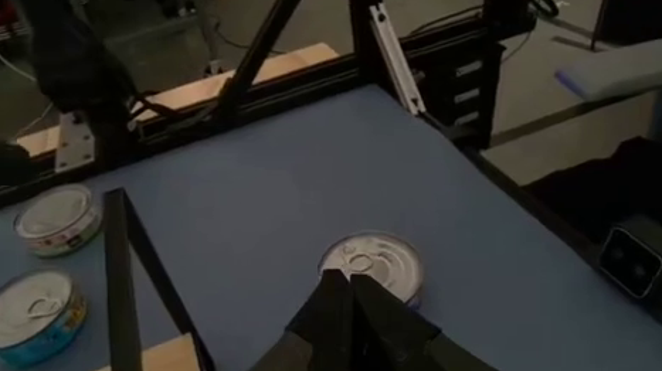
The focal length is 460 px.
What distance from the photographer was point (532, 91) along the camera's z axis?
2.160m

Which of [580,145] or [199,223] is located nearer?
[199,223]

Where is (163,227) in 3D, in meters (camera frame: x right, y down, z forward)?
(-0.181, 0.045, 0.487)

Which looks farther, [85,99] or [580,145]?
[580,145]

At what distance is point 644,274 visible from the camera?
0.328 metres

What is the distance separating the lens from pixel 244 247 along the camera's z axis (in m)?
0.448

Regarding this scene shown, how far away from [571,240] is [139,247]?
347 millimetres

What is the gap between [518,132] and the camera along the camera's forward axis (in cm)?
192.8

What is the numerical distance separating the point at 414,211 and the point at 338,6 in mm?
3130

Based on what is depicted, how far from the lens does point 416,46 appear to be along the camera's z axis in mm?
695

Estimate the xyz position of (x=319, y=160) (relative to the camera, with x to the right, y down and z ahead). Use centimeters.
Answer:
(-1.4, -2.8, 54.3)

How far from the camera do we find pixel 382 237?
0.395m

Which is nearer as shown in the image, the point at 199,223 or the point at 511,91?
the point at 199,223

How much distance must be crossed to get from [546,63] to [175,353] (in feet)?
8.041

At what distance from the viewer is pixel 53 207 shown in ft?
1.608

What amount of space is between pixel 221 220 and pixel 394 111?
0.267 metres

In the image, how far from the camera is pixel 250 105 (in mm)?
636
